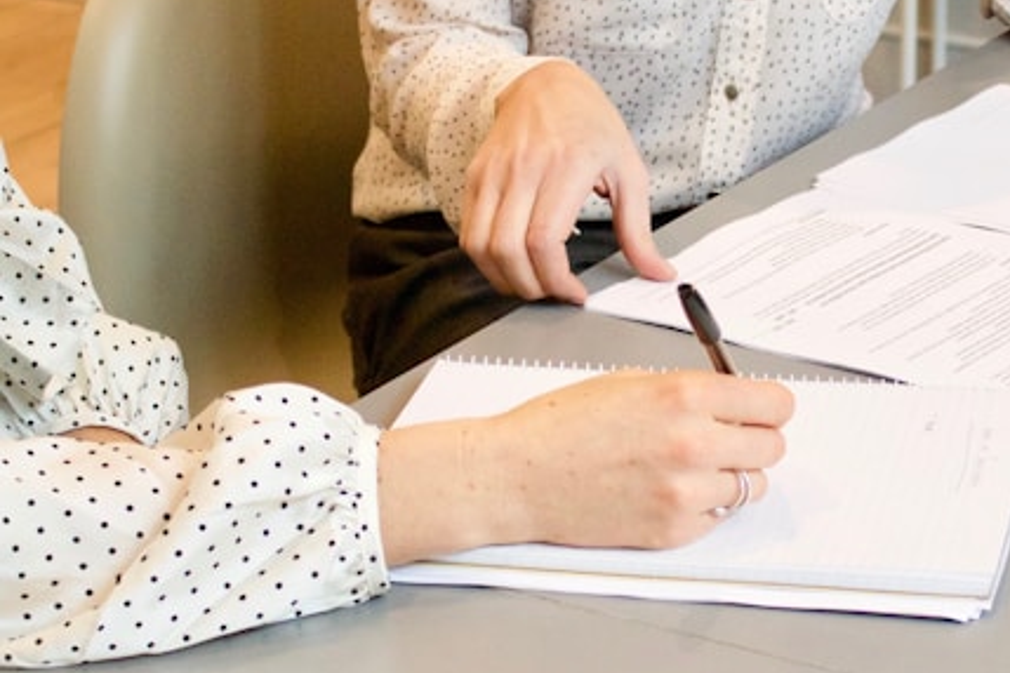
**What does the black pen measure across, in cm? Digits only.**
1

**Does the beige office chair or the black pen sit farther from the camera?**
beige office chair

